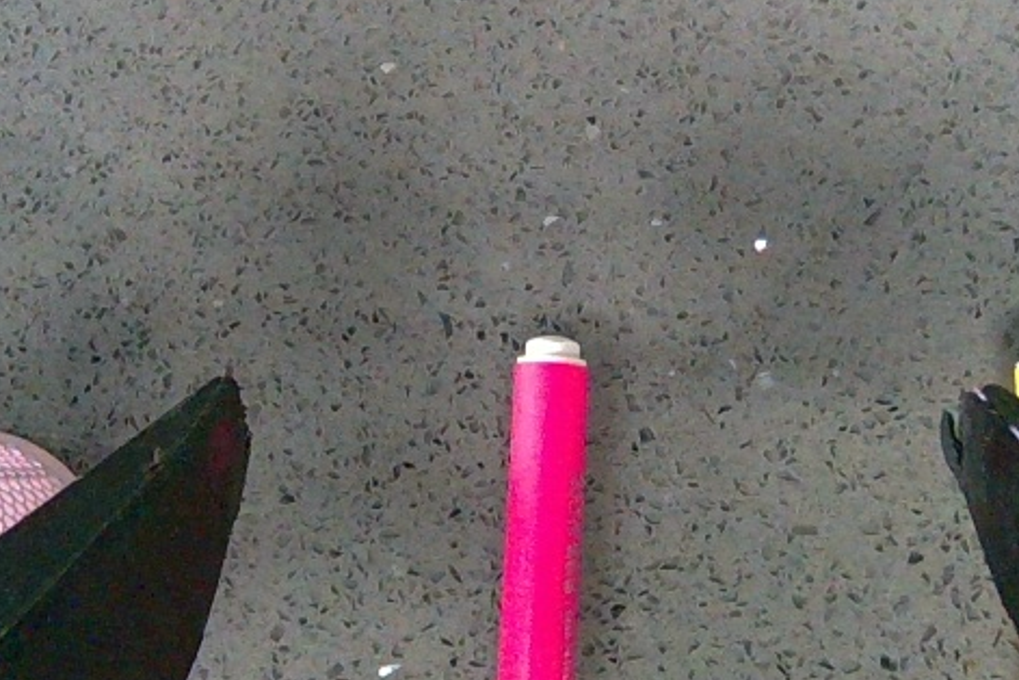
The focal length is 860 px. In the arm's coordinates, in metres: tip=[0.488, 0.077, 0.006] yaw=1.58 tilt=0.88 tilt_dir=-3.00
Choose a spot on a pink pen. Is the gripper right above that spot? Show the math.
Pink pen: at (539, 648)
Where the gripper would land: (612, 460)
Offset right in the picture ~ -0.014 m
Offset up in the picture ~ -0.036 m
Picture right, in the arm's axes = (cos(yaw), sin(yaw)) = (cos(1.58), sin(1.58)) = (-0.009, 1.000)
Picture up, in the arm's axes = (-sin(yaw), cos(yaw)) = (-1.000, -0.009)
Move = offset right * picture right + offset up * picture up = -0.014 * (-0.009, 1.000) + (-0.036) * (-1.000, -0.009) = (0.036, -0.014) m
Goal = tip + move = (0.488, 0.077) + (0.036, -0.014) = (0.524, 0.063) m
Length of the move = sqrt(0.036**2 + (-0.014)**2) = 0.039 m
Lined up (within 0.02 m)? 0.039 >= 0.02, so no
